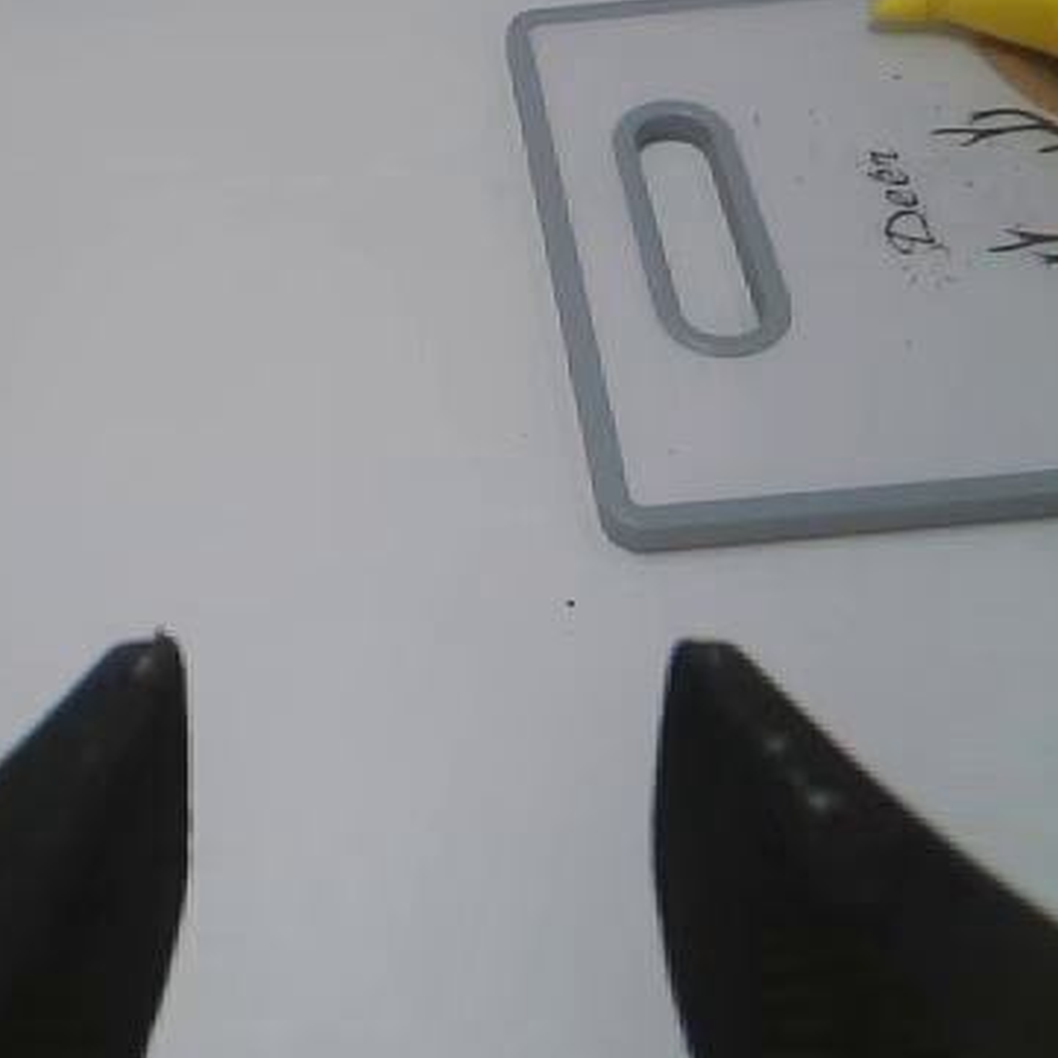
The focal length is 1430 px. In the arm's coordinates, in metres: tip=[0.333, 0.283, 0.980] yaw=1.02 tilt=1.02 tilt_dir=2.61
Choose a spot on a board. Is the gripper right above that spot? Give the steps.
Board: pixel (857, 502)
Where the gripper would land: below the picture
Offset right in the picture ≈ 0.116 m
Offset up in the picture ≈ 0.166 m
Picture right, in the arm's axes = (cos(yaw), sin(yaw)) = (cos(1.02), sin(1.02)) = (0.523, 0.852)
Picture up, in the arm's axes = (-sin(yaw), cos(yaw)) = (-0.852, 0.523)
Move = offset right × picture right + offset up × picture up = 0.116 × (0.523, 0.852) + 0.166 × (-0.852, 0.523) = (-0.081, 0.186) m
Goal = tip + move = (0.333, 0.283) + (-0.081, 0.186) = (0.252, 0.469) m
Length of the move = √((-0.081)² + 0.186²) = 0.203 m
Lined up (within 0.02 m)? 0.203 ≥ 0.02, so no
